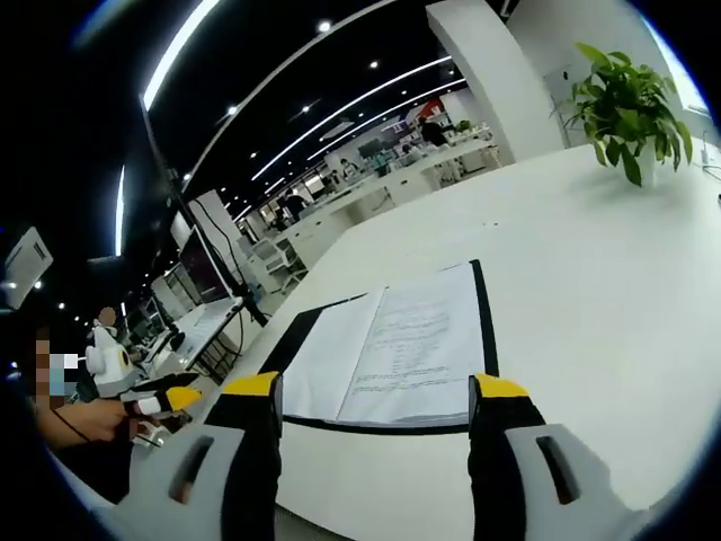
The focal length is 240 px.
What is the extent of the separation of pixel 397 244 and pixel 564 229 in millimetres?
481

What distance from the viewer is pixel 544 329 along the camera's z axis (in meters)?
0.228

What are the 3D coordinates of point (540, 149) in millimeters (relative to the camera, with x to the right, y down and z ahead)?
(1936, -1433, 1904)

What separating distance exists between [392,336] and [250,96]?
327.9 cm

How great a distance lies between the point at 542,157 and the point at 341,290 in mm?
1025

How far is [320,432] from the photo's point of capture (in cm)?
27.1

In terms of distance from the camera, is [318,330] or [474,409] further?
[318,330]

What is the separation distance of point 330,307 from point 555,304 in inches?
19.23

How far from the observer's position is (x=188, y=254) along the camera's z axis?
61.7 cm

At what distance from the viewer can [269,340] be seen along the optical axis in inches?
23.70

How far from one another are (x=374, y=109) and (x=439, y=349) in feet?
22.292

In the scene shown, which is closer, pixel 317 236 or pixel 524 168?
pixel 524 168

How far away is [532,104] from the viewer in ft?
5.396

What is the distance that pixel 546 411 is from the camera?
15.2 cm

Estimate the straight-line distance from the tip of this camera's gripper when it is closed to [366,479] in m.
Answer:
0.168

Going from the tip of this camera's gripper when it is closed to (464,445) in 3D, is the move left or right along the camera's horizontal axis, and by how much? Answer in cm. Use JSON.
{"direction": "right", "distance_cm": 8.8}

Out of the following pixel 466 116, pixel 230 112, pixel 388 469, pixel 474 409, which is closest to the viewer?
pixel 474 409

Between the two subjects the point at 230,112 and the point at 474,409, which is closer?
the point at 474,409

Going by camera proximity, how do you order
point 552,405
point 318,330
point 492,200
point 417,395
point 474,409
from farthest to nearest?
point 492,200
point 318,330
point 417,395
point 552,405
point 474,409

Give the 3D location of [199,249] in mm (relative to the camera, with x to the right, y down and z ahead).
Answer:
(-480, -73, 546)

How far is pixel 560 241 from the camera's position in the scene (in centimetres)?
32.6

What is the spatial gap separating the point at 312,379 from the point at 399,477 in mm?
234

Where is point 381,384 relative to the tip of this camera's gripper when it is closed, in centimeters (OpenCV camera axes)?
(1.1, 8.1, 16.2)

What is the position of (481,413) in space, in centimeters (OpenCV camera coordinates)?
(5.9, 7.2, 10.0)

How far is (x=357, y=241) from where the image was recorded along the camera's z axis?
976mm

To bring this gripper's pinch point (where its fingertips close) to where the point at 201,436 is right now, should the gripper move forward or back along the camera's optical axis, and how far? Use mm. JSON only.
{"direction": "back", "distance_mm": 58}

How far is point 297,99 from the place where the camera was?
3.261 m
